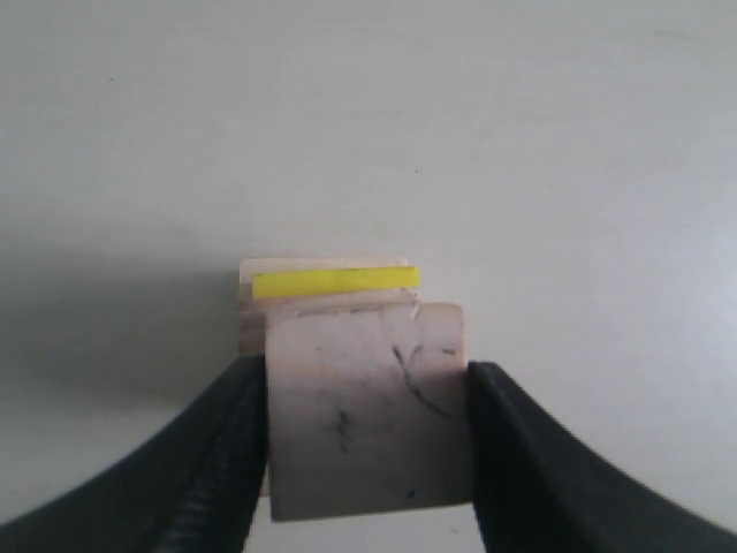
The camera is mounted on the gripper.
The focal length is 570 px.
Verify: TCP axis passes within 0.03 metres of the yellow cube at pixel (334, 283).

yep

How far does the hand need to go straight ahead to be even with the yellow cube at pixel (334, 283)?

0.080 metres

